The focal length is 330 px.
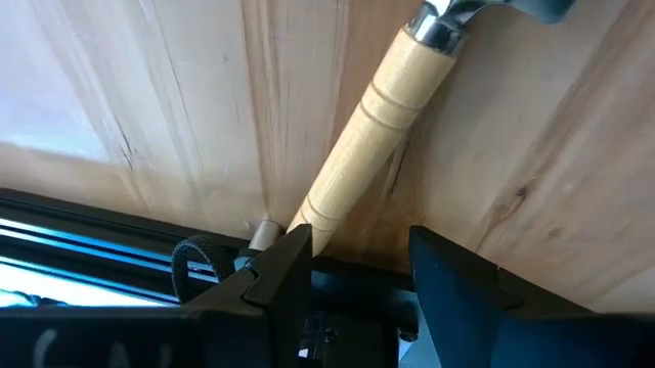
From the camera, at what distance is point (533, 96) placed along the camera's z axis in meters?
0.097

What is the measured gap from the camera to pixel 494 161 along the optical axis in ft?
0.381

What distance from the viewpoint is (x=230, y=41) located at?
104mm

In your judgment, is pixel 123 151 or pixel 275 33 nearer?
pixel 275 33

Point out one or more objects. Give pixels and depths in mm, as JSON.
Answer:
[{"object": "wooden-handled trowel", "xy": [380, 132], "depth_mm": 99}]

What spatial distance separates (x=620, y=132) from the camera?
0.100 metres

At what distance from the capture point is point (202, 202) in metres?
0.169

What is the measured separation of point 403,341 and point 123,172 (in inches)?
6.78

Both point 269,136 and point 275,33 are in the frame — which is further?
point 269,136

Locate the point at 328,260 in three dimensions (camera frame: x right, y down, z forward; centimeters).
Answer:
(-0.1, 3.8, 17.1)

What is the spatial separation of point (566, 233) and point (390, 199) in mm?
73

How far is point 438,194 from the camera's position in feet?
0.438

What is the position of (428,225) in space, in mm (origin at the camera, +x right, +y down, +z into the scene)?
(44, 17, 148)

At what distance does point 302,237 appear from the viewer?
9.4 centimetres

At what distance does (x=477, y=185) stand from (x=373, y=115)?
57 mm

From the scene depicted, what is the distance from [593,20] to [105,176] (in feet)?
0.670

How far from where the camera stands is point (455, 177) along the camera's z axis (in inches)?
4.93

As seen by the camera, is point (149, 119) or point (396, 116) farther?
point (149, 119)
